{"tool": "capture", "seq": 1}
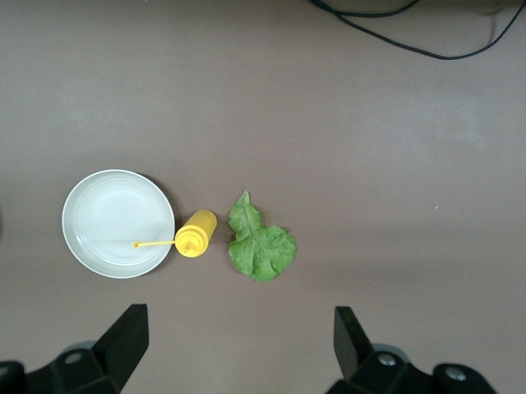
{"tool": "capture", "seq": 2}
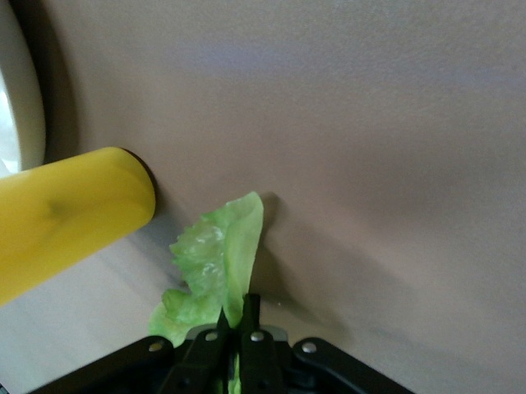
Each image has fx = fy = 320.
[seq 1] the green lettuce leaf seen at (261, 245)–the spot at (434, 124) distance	39.0 centimetres
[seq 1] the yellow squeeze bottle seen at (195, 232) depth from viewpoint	44.7 centimetres
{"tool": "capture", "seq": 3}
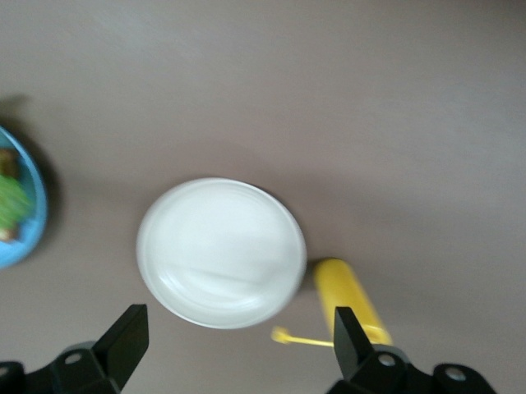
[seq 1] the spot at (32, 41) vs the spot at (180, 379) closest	The spot at (32, 41)
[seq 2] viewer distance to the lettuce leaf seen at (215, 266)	15.0 centimetres
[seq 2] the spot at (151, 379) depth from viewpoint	10.5 centimetres
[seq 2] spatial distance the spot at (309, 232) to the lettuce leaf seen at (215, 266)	4.9 centimetres
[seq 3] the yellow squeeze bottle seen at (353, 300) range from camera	33.0 centimetres
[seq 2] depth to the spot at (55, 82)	17.7 centimetres
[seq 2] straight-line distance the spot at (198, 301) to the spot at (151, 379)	5.6 centimetres
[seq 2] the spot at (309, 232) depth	13.0 centimetres
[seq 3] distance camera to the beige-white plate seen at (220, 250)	40.7 centimetres
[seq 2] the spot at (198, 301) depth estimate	16.1 centimetres
